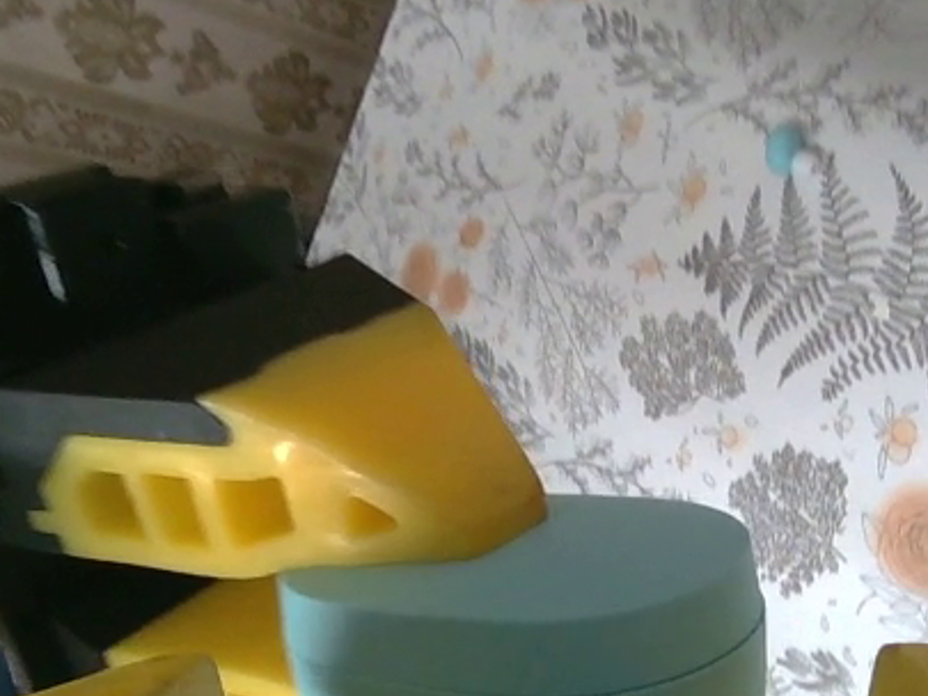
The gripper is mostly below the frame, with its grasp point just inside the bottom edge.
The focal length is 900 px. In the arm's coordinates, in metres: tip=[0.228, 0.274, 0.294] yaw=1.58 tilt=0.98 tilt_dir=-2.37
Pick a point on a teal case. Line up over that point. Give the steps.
Teal case: pixel (516, 653)
Going straight down, the gripper lands at: (547, 690)
Gap right in the image ~ 0.006 m (as if seen from straight overhead; perspective puts the point's pixel left of the landing spot)
Gap up in the image ~ 0.005 m
Image right, in the arm's axes = (cos(yaw), sin(yaw)) = (cos(1.58), sin(1.58)) = (-0.009, 1.000)
Image up, in the arm's axes = (-sin(yaw), cos(yaw)) = (-1.000, -0.009)
Move = gap right * image right + gap up * image up = 0.006 * (-0.009, 1.000) + 0.005 * (-1.000, -0.009) = (-0.005, 0.006) m
New position = tip + move = (0.228, 0.274) + (-0.005, 0.006) = (0.223, 0.280) m
Length of the move = sqrt((-0.005)**2 + 0.006**2) = 0.008 m
Already lined up (within 0.02 m)? 0.008 < 0.02, so yes
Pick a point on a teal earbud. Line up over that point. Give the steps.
Teal earbud: pixel (789, 149)
Going straight down, the gripper lands at: (547, 690)
Gap right in the image ~ -0.114 m (as if seen from straight overhead; perspective puts the point's pixel right of the landing spot)
Gap up in the image ~ 0.181 m
Image right, in the arm's axes = (cos(yaw), sin(yaw)) = (cos(1.58), sin(1.58)) = (-0.009, 1.000)
Image up, in the arm's axes = (-sin(yaw), cos(yaw)) = (-1.000, -0.009)
Move = gap right * image right + gap up * image up = -0.114 * (-0.009, 1.000) + 0.181 * (-1.000, -0.009) = (-0.180, -0.116) m
New position = tip + move = (0.228, 0.274) + (-0.180, -0.116) = (0.048, 0.158) m
Length of the move = sqrt((-0.180)**2 + (-0.116)**2) = 0.214 m
Already lined up (within 0.02 m)? 0.214 >= 0.02, so no
